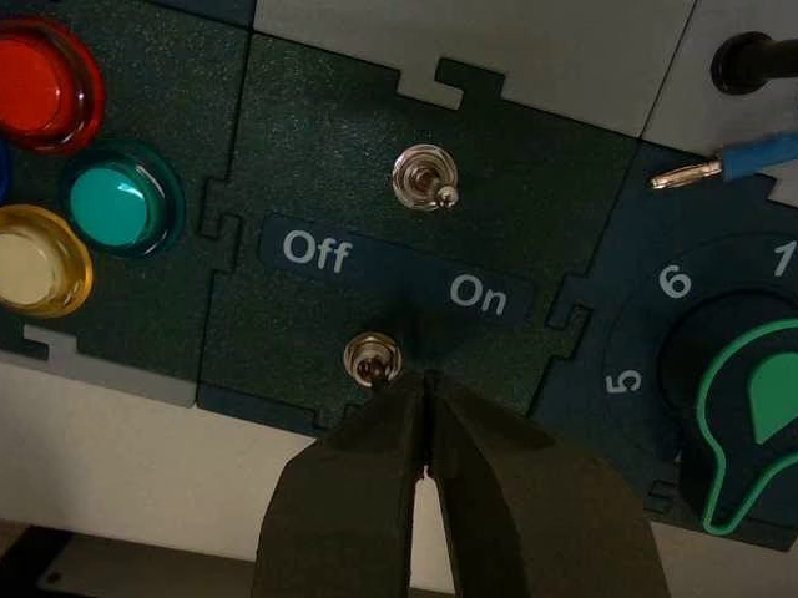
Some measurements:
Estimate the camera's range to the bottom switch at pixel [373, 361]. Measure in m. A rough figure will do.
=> It's about 0.15 metres away.
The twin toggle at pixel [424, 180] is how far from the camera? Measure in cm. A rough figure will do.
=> I'd say 14 centimetres.
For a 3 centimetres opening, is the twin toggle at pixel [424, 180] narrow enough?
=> Yes.
